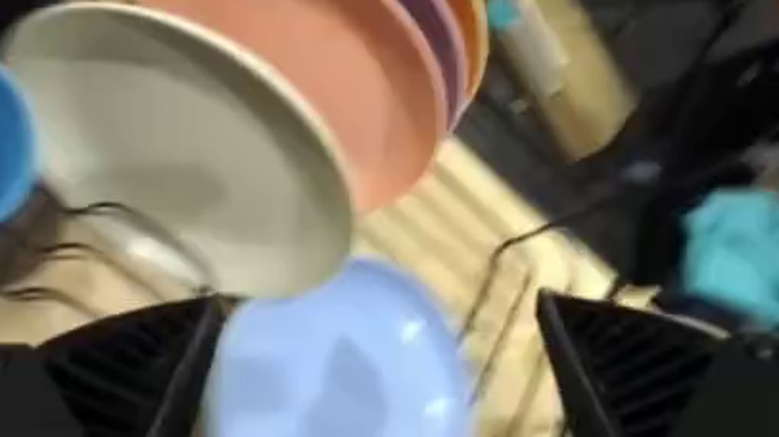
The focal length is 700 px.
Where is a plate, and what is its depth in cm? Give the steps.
Location: (183, 137)
Edge pixels: (6, 44), (348, 249)
Size in pixels = √((348 − 6)² + (249 − 44)²) = 399 px
Actual size ≈ 17.5 cm
Depth = focal length × actual size / size in pixels = 700 × 17.5 / 399 = 30.7 cm
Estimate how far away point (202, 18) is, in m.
0.374
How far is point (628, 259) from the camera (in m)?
2.090
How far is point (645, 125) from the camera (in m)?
2.255
